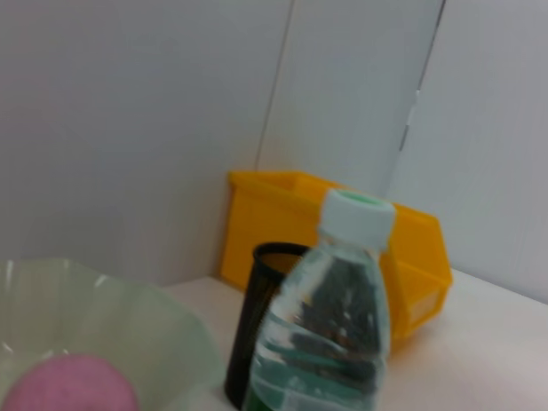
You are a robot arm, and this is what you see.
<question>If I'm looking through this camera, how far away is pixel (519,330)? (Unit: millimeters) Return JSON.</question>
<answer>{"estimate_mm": 675}</answer>
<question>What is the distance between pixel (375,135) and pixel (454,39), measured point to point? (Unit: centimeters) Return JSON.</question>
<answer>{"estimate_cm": 20.9}</answer>
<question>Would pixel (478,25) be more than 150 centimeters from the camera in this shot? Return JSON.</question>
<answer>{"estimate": false}</answer>
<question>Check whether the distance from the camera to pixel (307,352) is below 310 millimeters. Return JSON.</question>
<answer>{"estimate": true}</answer>
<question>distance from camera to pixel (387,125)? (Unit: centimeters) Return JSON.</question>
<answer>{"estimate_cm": 84.8}</answer>
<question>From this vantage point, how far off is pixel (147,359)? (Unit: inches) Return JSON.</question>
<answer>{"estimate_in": 14.5}</answer>
